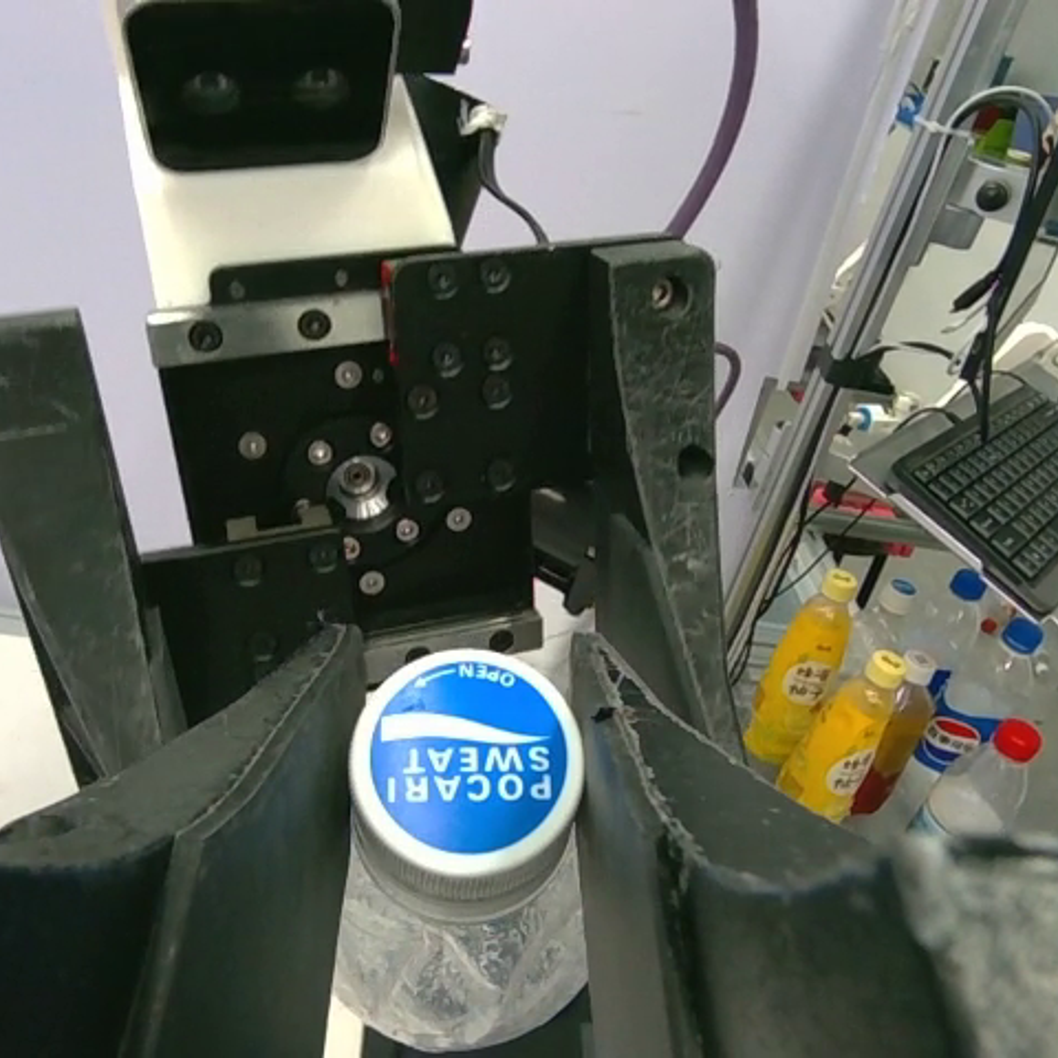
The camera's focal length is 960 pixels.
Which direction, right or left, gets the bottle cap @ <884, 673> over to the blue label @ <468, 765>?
Left
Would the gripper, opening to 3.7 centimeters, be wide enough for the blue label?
Yes
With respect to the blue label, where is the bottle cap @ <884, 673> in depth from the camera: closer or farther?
Farther
